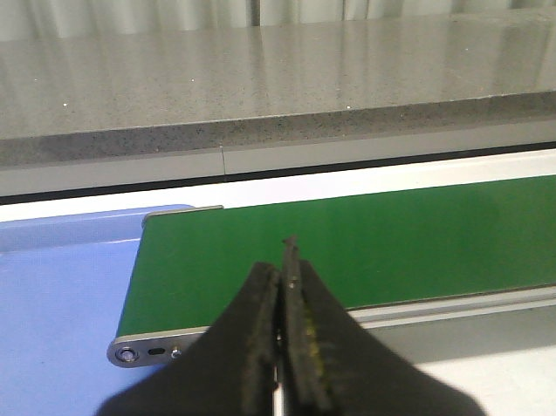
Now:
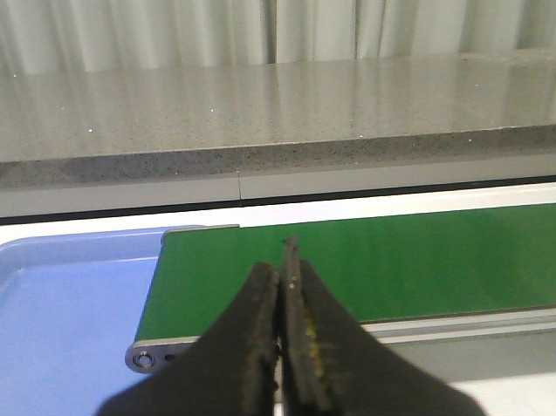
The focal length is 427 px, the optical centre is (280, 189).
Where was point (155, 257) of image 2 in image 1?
[139, 238]
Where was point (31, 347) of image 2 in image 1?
[14, 336]
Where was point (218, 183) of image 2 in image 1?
[201, 159]
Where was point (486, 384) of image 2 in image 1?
[470, 362]
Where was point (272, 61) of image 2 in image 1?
[256, 23]
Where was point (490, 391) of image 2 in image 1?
[474, 369]
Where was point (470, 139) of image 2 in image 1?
[458, 109]
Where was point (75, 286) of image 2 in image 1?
[56, 270]
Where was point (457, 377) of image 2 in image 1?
[442, 355]
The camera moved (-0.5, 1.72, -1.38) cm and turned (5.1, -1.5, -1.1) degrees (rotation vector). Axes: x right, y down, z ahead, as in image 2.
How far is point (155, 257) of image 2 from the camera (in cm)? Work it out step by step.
In image 1: (139, 238)
Lens distortion: small
Corrected for the turn = (139, 238) rotated by (-5.1, 1.5, 1.1) degrees = (148, 274)
Disparity in y = 274 - 257 = 17 px
Pixels from centre = 274 - 189 = 85 px
Depth = (focal length · move down - pixels from centre · move ahead) / disparity = (427 · 1.72 - 85 · (-1.38)) / 17 = (734.44 - (-117.3)) / 17 = 851.74 / 17 = 50.1 cm
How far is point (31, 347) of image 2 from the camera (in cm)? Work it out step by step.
In image 1: (14, 336)
Lens distortion: small
Corrected for the turn = (14, 336) rotated by (-5.1, 1.5, 1.1) degrees = (17, 372)
Disparity in y = 372 - 347 = 25 px
Pixels from centre = 372 - 189 = 183 px
Depth = (focal length · move down - pixels from centre · move ahead) / disparity = (427 · 1.72 - 183 · (-1.38)) / 25 = (734.44 - (-252.54)) / 25 = 986.98 / 25 = 39.5 cm
